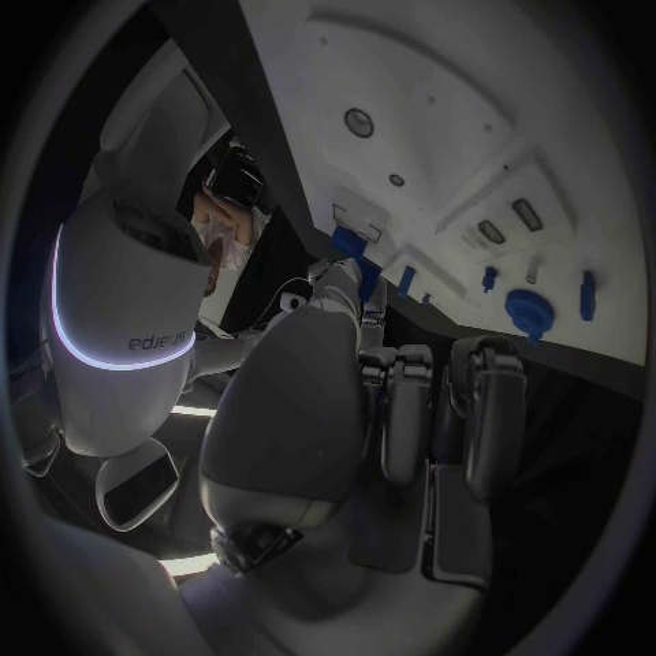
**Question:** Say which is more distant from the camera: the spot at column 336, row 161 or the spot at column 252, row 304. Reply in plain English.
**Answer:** The farther one is the spot at column 252, row 304.

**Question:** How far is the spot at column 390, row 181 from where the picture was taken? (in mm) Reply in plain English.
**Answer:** Looks like 132 mm.

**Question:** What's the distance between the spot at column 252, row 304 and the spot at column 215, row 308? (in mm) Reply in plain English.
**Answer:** ~329 mm

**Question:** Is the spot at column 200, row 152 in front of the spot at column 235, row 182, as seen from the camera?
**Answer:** Yes

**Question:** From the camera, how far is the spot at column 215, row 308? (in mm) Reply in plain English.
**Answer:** Close to 1340 mm.

